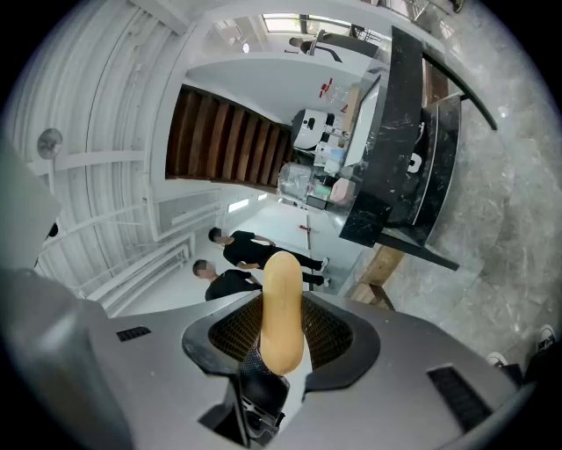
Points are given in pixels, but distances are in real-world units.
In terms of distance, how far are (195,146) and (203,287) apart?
202.2 centimetres

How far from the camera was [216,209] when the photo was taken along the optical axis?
260.0cm

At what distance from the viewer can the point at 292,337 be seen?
90mm

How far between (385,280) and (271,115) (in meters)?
2.76

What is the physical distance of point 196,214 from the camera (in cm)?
196.5

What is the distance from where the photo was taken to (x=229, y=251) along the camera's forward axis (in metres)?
1.66

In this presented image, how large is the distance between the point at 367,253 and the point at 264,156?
2.37 m

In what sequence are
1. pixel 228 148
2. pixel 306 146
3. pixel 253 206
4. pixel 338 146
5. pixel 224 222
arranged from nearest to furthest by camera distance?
pixel 338 146
pixel 306 146
pixel 228 148
pixel 224 222
pixel 253 206

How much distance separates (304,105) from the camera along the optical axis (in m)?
1.33

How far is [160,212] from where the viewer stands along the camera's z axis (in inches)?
52.63

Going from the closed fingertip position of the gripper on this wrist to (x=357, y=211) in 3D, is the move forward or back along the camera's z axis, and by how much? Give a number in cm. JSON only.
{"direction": "forward", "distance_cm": 29.9}

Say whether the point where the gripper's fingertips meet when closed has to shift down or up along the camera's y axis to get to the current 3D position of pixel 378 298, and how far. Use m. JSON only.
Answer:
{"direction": "down", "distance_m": 0.538}

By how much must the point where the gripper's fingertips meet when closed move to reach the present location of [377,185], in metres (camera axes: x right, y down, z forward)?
(0.309, -0.187, 0.257)

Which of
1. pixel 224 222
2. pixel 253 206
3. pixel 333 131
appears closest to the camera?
pixel 333 131

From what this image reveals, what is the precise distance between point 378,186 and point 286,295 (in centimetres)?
44.3

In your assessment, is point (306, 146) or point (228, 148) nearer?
point (306, 146)

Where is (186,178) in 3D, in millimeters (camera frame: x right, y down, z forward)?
(-1303, -648, 1510)

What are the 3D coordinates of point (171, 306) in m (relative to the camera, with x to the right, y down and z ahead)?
(-1.458, 1.044, 1.278)

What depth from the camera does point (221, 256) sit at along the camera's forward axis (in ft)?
7.59

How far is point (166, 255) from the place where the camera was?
4.926 feet

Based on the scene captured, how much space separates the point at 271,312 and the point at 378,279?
1.32 metres

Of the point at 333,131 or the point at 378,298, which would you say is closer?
the point at 333,131

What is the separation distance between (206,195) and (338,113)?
2.42m

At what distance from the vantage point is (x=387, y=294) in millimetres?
917

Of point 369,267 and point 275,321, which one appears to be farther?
point 369,267

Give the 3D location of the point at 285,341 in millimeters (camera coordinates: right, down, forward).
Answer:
(2, 93, 88)

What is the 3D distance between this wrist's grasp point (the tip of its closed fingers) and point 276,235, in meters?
3.44
